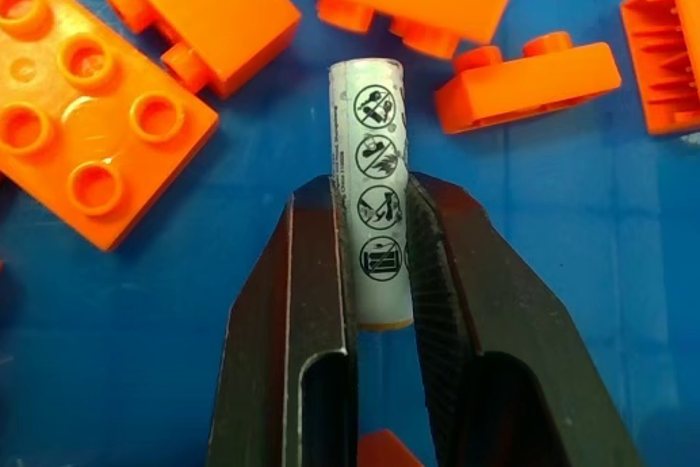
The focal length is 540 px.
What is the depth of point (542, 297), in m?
0.07
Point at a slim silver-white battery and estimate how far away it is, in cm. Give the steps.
Position in the image: (368, 115)
Endpoints: (366, 58), (375, 328)
Size in pixels = √((375 - 366)² + (328 - 58)²) = 270 px
Physical size ≈ 4.9 cm
Depth = focal length × physical size / size in pixels = 540 × 4.9 / 270 = 9.8 cm
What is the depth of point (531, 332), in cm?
6.1
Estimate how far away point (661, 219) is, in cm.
12.2
